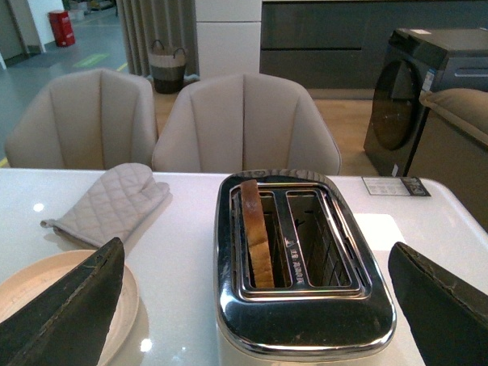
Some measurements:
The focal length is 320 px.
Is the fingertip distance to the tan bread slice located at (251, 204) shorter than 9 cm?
No.
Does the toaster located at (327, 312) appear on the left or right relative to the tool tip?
Right.
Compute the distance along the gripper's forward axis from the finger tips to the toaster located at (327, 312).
10 cm.
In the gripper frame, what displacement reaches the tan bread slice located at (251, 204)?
1 cm right, 12 cm down, 20 cm forward.
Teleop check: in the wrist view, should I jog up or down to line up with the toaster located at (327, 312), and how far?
15 cm down.
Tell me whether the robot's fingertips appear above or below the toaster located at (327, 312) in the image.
Above.
